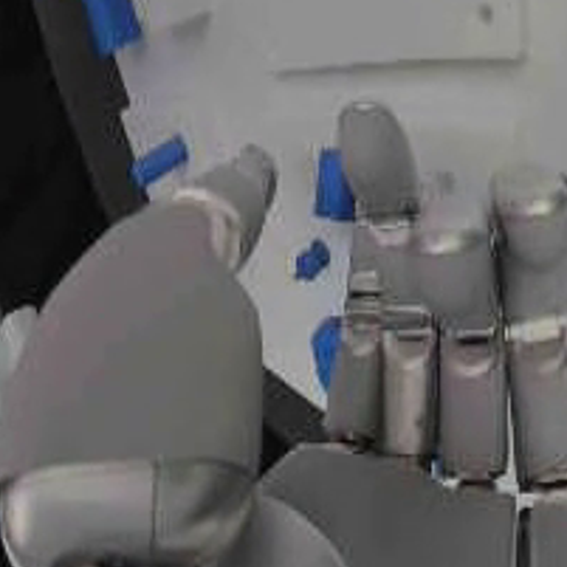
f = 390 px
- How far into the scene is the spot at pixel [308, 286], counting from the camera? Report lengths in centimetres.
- 23.5cm
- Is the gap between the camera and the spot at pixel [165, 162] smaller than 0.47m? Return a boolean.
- true
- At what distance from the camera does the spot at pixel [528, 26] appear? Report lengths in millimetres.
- 83mm
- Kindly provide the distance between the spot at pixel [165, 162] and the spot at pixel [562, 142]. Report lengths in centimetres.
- 21.7cm
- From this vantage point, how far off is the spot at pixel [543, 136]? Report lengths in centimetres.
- 9.5cm
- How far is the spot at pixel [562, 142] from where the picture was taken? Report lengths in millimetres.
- 91mm
